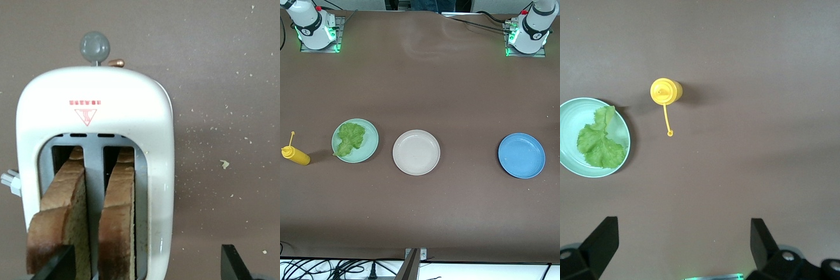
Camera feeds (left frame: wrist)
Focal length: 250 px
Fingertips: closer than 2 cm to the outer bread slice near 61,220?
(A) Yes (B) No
B

